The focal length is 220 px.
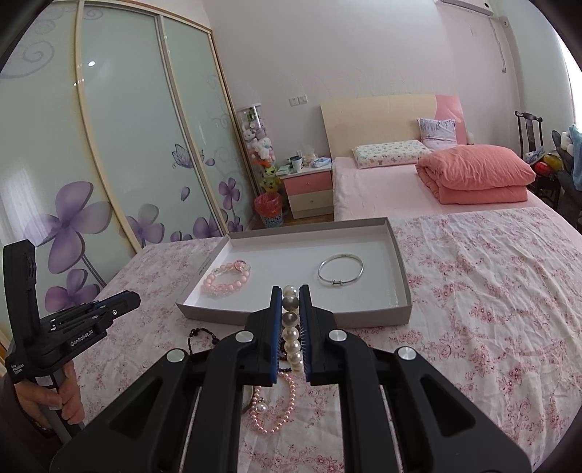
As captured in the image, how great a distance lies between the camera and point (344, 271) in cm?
32.8

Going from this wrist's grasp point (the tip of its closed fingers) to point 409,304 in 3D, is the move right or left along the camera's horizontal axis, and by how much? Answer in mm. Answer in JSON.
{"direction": "right", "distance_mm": 128}

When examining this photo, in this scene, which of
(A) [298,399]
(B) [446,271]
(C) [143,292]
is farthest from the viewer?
(C) [143,292]

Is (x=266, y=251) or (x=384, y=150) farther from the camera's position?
(x=384, y=150)

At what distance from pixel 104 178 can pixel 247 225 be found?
1521 mm

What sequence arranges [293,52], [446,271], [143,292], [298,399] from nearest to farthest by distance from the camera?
[298,399], [446,271], [143,292], [293,52]

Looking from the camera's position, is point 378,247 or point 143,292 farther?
point 143,292

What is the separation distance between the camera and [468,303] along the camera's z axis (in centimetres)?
20.8

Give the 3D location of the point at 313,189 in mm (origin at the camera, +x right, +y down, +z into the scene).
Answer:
(201, -423, 1979)

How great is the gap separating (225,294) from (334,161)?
1871mm

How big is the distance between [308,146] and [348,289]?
2017 mm

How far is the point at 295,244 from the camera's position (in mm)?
424

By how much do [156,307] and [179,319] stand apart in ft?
0.264

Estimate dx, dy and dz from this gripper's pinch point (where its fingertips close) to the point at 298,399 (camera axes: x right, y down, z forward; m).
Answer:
(0.006, 0.126, 0.052)

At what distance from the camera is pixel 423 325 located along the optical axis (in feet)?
0.696

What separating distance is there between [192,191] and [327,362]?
1.597 metres

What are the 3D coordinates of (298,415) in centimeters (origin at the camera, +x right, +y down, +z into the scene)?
(0.8, 17.3, 16.5)

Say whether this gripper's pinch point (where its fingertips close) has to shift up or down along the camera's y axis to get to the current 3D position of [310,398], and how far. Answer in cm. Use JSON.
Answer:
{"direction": "down", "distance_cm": 12.4}

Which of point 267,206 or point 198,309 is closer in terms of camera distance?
point 198,309

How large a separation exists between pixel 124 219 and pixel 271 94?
1.788 metres

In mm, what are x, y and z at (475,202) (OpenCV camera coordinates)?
(959, -177, 860)

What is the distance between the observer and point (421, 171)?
4.182 ft

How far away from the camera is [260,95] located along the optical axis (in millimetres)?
1911

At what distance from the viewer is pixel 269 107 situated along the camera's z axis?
1972mm

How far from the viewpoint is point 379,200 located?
116.1 cm

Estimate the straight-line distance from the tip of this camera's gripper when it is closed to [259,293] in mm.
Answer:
216

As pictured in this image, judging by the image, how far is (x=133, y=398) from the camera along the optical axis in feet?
0.136
